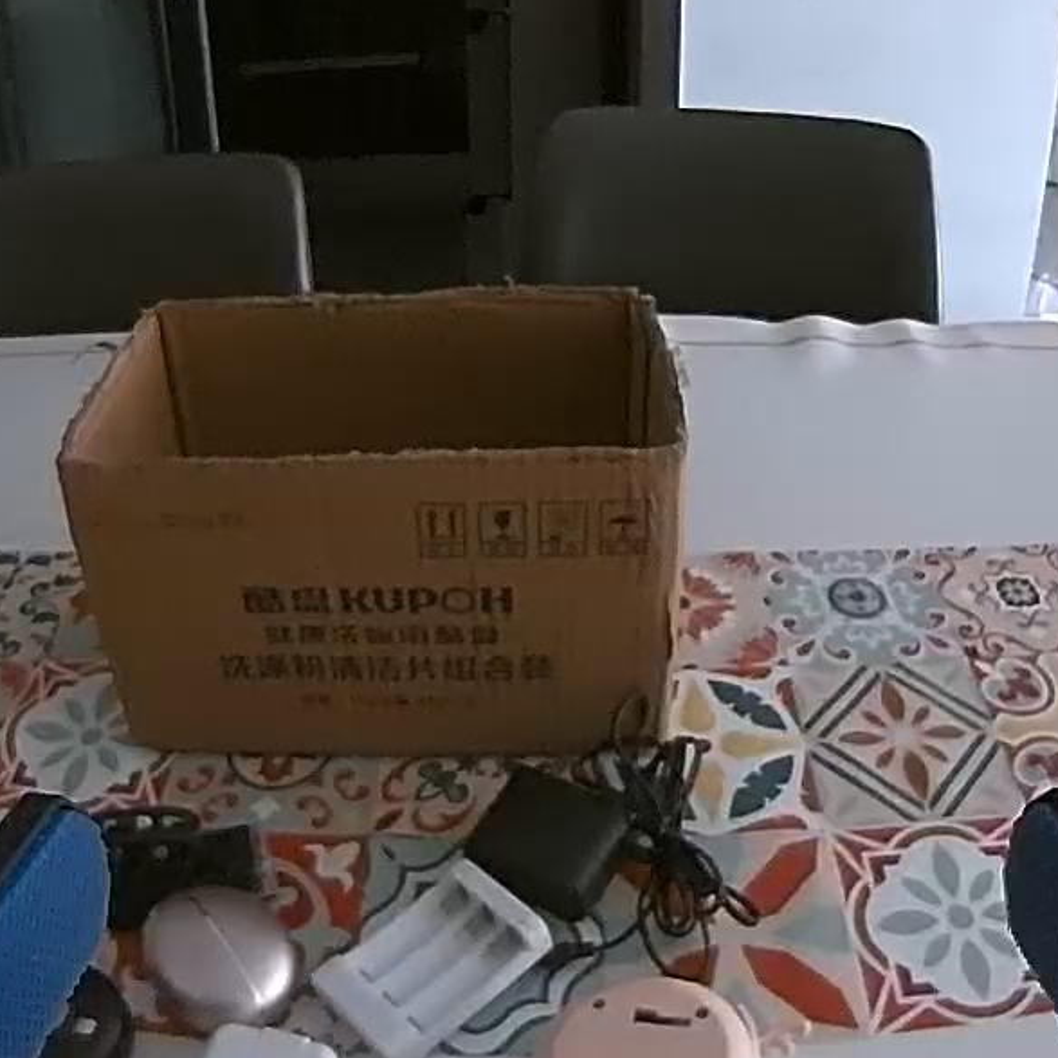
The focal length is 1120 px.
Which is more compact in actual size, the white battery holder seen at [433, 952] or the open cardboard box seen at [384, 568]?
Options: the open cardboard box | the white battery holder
the white battery holder
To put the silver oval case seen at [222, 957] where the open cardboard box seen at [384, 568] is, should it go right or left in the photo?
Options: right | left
right
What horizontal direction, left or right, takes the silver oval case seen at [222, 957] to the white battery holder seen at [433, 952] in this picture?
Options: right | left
right
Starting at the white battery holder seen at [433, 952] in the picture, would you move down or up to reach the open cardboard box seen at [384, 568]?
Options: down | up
up
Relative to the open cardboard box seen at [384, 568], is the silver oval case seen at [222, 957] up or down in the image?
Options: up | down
down
